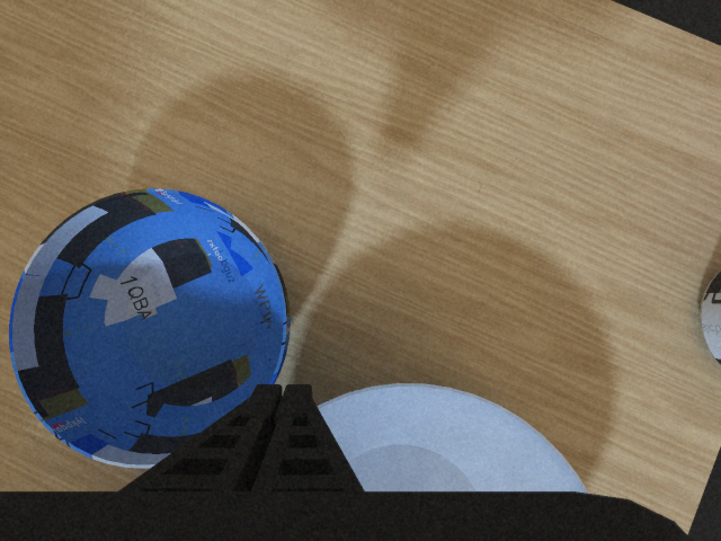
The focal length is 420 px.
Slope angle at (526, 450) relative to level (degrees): 54
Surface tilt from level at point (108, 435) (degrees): 79
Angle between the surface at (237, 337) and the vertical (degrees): 90
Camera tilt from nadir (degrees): 5
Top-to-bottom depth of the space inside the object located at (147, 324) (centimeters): 3.6
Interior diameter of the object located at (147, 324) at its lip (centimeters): 8.6
